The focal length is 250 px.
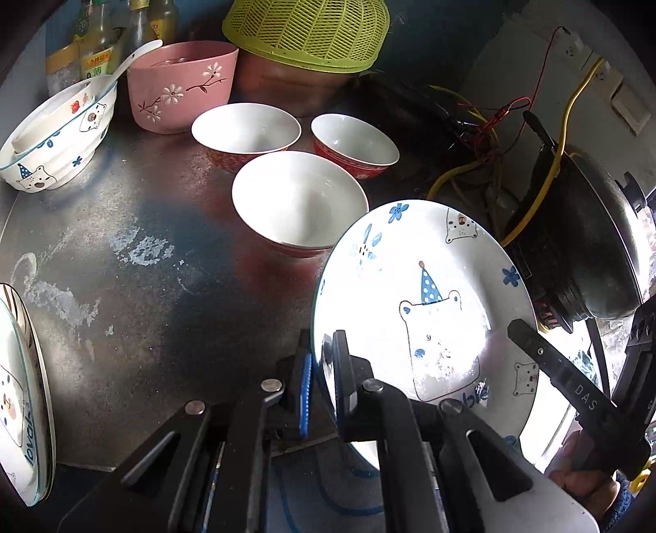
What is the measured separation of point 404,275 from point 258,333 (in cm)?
11.2

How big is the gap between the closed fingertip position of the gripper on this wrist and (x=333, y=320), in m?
0.011

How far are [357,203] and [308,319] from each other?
0.346 feet

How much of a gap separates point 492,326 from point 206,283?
233mm

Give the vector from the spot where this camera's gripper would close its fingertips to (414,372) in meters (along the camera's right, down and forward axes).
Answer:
(0.054, 0.027, 0.010)

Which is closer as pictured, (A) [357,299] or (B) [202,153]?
(A) [357,299]

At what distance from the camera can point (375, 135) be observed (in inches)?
11.50

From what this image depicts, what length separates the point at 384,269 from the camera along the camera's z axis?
0.161 metres

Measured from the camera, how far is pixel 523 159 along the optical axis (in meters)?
0.380

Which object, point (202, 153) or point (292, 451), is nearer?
point (292, 451)

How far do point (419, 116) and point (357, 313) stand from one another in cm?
30.7

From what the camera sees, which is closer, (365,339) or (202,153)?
(365,339)

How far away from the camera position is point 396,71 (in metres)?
0.445

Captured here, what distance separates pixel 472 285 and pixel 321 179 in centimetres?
16.3

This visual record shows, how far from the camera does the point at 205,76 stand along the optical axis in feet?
0.631

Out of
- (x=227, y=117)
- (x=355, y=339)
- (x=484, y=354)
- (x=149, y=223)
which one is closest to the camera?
(x=355, y=339)

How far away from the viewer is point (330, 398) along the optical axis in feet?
0.304

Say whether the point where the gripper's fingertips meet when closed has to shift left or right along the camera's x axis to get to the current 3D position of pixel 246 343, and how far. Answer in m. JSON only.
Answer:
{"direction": "left", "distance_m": 0.059}

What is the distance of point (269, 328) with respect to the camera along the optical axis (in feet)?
0.596

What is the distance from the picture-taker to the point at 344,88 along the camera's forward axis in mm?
306

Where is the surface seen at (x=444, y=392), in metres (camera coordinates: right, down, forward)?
(0.077, 0.079, 0.140)

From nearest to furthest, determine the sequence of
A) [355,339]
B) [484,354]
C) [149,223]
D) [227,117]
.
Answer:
1. [355,339]
2. [484,354]
3. [149,223]
4. [227,117]

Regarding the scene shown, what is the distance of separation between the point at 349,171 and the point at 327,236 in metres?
0.087

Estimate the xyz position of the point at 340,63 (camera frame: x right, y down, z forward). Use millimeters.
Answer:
(16, -272, 243)

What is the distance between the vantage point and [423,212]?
6.45 inches

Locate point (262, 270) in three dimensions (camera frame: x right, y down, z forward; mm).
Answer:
(-53, -2, 202)

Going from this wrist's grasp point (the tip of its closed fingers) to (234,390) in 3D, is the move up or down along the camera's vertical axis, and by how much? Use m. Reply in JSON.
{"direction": "down", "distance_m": 0.047}
